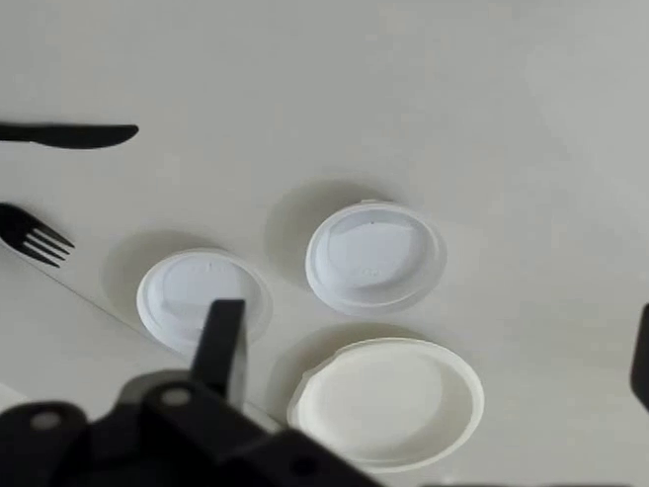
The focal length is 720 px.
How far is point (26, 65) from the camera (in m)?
0.412
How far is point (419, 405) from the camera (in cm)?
57.1
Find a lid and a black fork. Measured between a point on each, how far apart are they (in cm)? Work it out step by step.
Lid: pixel (374, 249), depth: about 48.3 cm
Black fork: pixel (28, 236), depth: about 46.7 cm
Offset in the image plane: about 22.5 cm
Depth offset = 48.3 - 46.7 = 1.6 cm
Total distance = sqrt(offset in the image plane^2 + depth offset^2) = sqrt(22.5^2 + 1.6^2) = 22.6 cm
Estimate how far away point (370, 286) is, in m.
0.502
